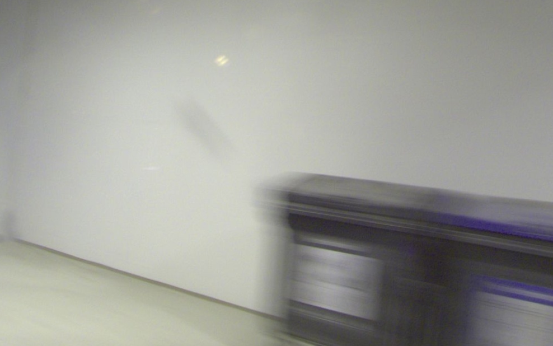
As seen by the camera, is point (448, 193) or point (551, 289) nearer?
point (551, 289)

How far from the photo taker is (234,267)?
5.99 m

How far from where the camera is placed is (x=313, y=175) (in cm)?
447

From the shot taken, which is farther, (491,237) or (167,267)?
(167,267)

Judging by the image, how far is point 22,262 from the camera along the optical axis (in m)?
7.23

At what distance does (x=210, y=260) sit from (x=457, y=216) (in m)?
3.44

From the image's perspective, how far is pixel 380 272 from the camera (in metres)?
3.57

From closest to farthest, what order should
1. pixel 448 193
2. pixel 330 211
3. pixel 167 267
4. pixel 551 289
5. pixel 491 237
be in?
pixel 551 289 < pixel 491 237 < pixel 330 211 < pixel 448 193 < pixel 167 267

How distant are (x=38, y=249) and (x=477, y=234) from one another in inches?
268

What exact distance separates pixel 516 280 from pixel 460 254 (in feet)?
1.22

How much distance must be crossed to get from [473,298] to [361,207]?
2.98 ft

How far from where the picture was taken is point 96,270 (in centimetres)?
728

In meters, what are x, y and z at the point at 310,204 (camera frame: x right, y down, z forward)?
(0.25, 0.22, 3.91)

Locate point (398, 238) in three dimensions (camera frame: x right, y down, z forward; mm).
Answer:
(804, 413, 3544)

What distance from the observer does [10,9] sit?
9.37 metres

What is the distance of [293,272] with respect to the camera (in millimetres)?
4086

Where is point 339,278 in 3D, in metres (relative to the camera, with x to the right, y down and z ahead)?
(0.44, 0.71, 3.78)

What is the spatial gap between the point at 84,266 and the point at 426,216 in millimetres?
5348

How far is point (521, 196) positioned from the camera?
422 cm

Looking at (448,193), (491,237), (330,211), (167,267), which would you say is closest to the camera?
(491,237)

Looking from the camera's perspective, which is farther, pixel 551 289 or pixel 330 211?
pixel 330 211

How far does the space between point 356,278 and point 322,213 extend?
0.49 metres

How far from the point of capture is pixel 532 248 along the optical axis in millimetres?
3077
